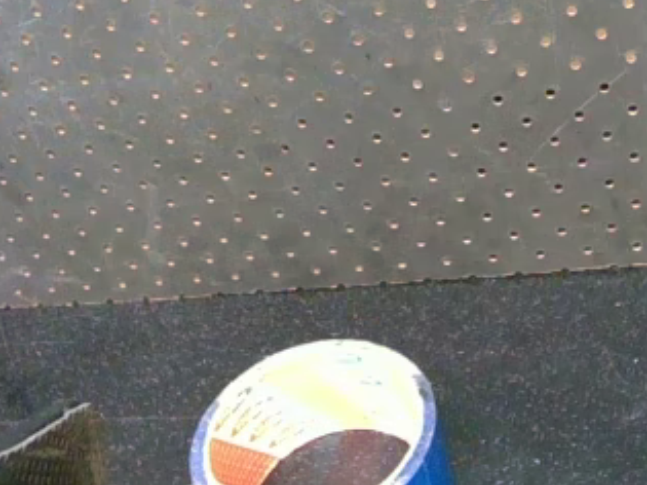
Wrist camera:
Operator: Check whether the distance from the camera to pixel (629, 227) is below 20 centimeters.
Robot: No.
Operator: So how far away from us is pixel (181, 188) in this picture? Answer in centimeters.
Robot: 39.6
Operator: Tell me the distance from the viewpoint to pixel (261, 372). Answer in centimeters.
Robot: 27.7
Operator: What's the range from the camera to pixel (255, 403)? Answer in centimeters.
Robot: 27.9
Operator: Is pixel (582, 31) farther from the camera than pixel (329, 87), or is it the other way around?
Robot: pixel (329, 87)
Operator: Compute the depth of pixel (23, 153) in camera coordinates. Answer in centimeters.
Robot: 41.3
